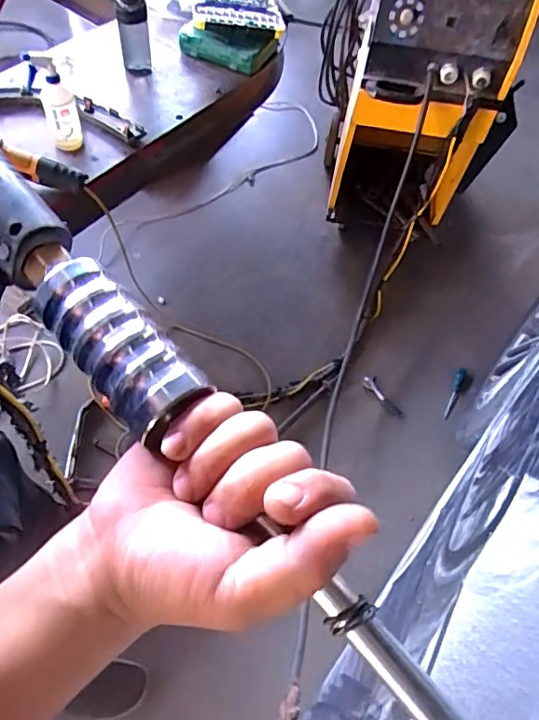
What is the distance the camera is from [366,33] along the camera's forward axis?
5.633 ft

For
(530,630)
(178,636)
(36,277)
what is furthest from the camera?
(178,636)

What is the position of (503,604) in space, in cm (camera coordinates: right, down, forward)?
(17.5, 18.4, 39.4)

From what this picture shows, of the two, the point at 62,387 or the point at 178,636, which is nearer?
the point at 178,636

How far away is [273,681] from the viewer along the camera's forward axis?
1.107 metres

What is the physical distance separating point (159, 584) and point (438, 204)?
1.788 m

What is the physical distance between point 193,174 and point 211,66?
19.41 inches

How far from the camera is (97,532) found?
0.234 m

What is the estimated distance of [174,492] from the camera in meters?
0.238

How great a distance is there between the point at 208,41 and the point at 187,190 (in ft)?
2.126

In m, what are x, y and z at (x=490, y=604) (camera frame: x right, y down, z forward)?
(0.173, 0.191, 0.409)

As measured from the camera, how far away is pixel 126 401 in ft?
0.791

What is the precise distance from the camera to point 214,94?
138.8cm

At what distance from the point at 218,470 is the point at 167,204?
1952 millimetres

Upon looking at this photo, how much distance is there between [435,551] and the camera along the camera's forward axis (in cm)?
69.6

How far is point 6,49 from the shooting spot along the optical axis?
2267mm

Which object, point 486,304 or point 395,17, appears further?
point 486,304

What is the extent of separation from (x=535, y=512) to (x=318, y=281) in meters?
1.552

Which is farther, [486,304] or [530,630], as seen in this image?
[486,304]

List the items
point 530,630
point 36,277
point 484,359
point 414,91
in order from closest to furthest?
point 36,277
point 530,630
point 414,91
point 484,359

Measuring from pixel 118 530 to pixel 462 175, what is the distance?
5.857 ft

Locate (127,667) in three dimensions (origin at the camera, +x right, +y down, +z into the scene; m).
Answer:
(-0.313, 0.674, 1.129)

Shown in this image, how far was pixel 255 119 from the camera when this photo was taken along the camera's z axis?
91.39 inches
